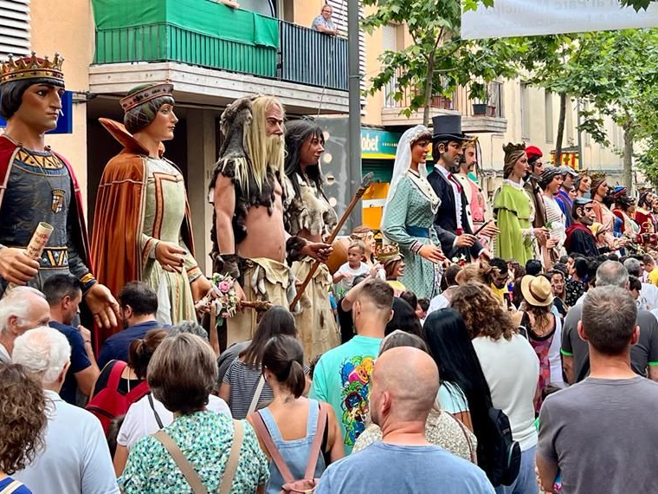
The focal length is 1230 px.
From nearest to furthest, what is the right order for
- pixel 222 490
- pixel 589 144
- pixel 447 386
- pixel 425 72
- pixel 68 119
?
pixel 222 490, pixel 447 386, pixel 68 119, pixel 425 72, pixel 589 144

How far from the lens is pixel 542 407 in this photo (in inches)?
188

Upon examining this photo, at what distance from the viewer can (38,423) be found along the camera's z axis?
3725 millimetres

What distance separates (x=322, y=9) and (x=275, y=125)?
567 inches

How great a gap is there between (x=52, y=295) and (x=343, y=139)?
5679mm

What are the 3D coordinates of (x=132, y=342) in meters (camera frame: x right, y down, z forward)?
(-0.86, 0.42, 5.36)

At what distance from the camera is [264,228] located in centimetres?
745

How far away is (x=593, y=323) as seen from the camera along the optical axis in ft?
15.6

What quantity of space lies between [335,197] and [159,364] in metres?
6.81

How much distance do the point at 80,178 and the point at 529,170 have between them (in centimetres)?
643

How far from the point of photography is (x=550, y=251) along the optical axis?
12668mm

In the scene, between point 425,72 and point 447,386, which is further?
point 425,72

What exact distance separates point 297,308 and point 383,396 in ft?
14.1

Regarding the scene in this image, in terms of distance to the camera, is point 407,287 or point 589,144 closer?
point 407,287

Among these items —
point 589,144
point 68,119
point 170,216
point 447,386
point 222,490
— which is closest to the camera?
point 222,490

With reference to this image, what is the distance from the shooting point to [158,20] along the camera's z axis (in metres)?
16.4

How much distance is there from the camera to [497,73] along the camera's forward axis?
18899 millimetres

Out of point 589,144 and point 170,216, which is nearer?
point 170,216

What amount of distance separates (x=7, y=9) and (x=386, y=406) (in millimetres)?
12793

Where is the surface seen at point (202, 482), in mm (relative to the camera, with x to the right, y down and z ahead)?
(-423, 784, 4101)

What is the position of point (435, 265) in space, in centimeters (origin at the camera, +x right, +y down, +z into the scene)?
(80, 14, 920)

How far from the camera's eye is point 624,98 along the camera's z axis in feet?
89.4

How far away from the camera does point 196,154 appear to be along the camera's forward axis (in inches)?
805
